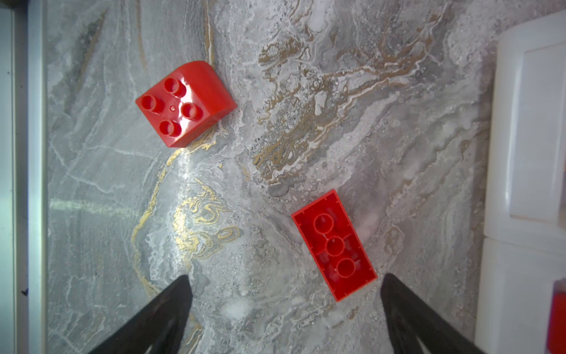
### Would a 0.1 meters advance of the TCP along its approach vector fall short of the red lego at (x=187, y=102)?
No

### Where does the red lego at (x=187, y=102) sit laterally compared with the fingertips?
0.055 meters to the left

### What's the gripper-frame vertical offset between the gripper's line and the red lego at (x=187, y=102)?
0.069 meters up

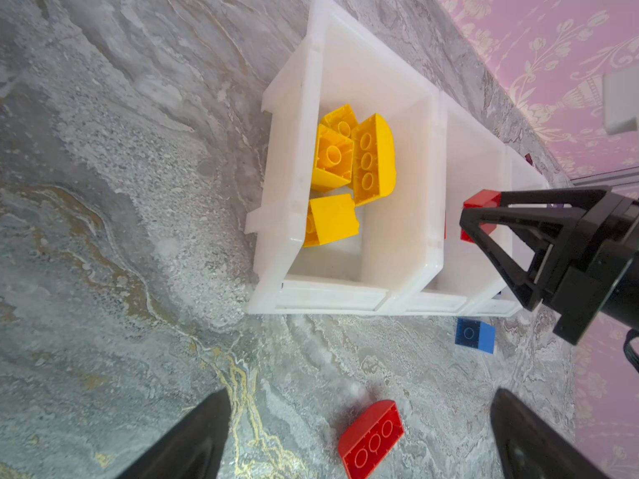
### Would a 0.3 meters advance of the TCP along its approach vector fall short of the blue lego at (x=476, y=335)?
No

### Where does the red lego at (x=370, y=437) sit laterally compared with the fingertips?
0.010 meters to the right

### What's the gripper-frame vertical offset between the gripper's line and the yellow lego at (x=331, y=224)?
0.005 meters up

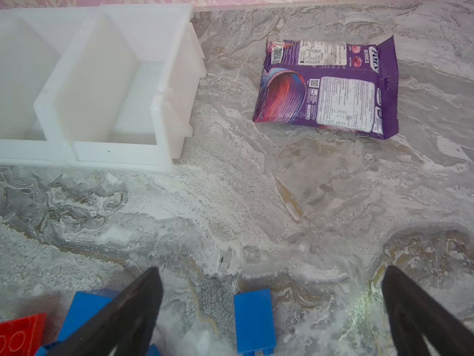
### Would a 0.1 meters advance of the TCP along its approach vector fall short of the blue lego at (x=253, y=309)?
No

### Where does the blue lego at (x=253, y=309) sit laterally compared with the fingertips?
0.012 meters to the left

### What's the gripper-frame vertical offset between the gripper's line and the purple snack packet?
0.034 meters up

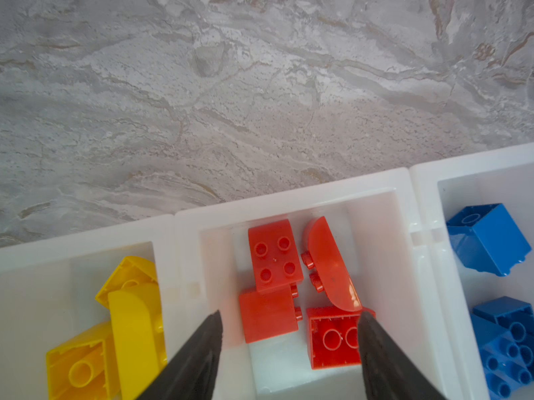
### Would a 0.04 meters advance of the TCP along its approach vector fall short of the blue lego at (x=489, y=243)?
Yes

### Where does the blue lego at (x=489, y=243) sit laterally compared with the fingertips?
0.144 meters to the right

